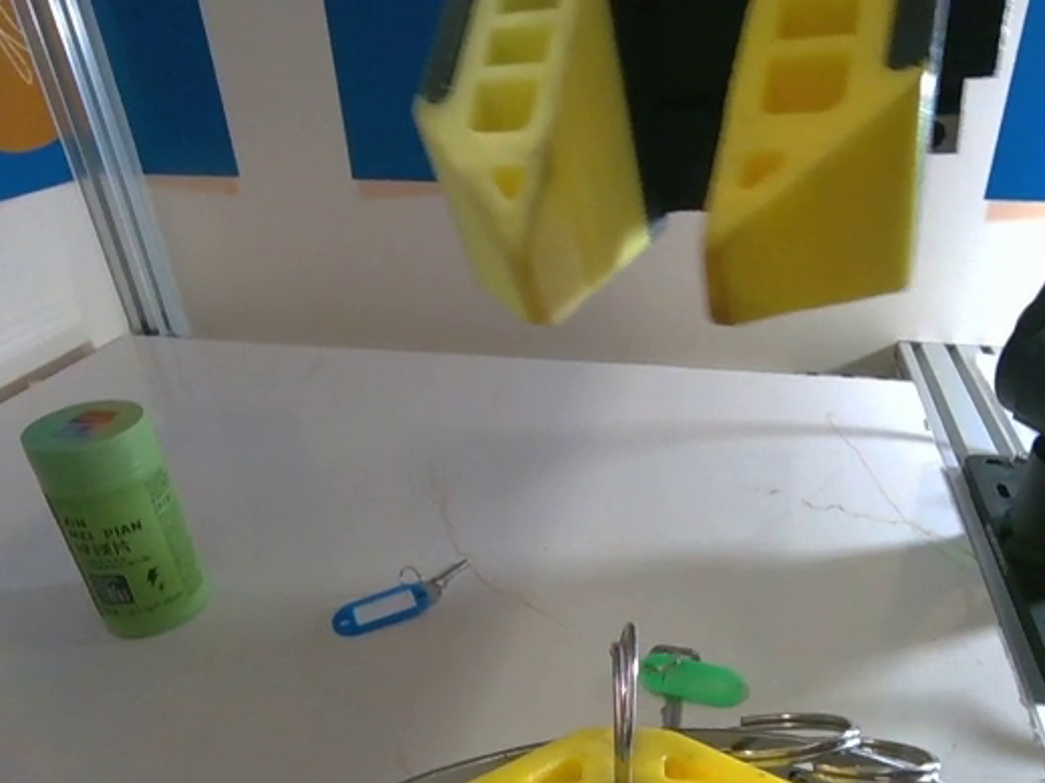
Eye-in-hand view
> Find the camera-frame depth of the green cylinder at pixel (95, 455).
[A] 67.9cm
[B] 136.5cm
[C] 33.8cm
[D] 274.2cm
[C] 33.8cm
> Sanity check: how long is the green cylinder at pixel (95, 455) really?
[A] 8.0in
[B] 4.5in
[B] 4.5in
